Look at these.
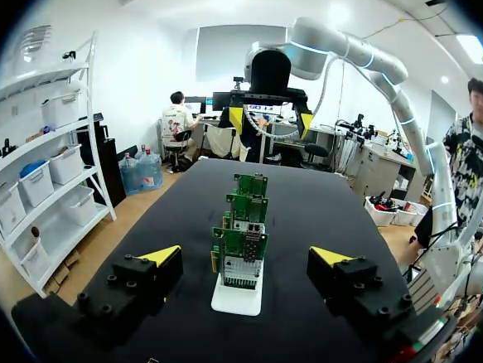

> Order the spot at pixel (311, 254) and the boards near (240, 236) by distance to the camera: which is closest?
the spot at pixel (311, 254)
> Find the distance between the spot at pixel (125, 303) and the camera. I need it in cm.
about 4.3 centimetres
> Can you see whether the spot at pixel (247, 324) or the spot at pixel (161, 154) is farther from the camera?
the spot at pixel (161, 154)
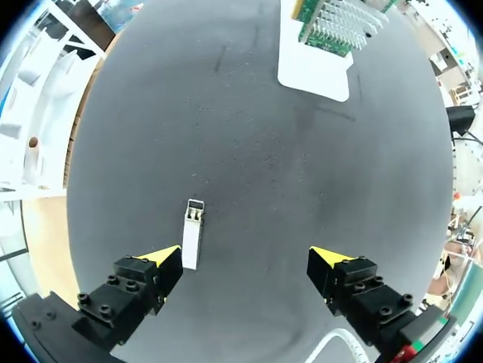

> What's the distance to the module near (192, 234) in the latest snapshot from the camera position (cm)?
about 14.3 centimetres
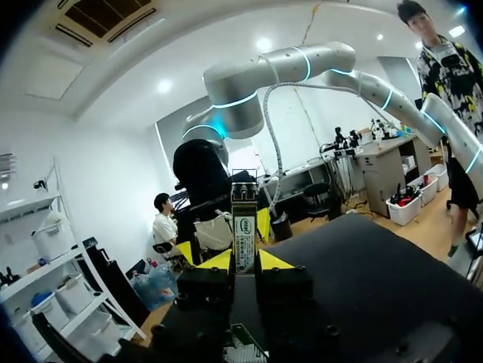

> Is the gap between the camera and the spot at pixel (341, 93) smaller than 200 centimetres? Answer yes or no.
no
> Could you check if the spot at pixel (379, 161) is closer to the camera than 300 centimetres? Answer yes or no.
yes
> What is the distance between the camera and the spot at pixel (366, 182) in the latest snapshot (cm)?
about 169.3 centimetres
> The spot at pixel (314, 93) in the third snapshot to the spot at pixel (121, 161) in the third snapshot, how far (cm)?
about 349.5 centimetres
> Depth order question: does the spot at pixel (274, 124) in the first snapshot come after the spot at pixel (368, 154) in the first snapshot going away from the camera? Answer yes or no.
yes
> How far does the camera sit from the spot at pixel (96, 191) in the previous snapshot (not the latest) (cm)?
about 14.7 centimetres
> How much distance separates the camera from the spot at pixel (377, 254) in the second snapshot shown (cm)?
about 15.0 centimetres
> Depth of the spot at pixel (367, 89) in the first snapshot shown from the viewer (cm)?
about 221.9 centimetres
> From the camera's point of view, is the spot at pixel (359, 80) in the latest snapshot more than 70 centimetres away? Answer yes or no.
no
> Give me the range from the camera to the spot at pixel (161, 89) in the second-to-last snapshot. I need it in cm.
about 15.1 centimetres
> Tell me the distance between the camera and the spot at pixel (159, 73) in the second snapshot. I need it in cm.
about 15.1 centimetres
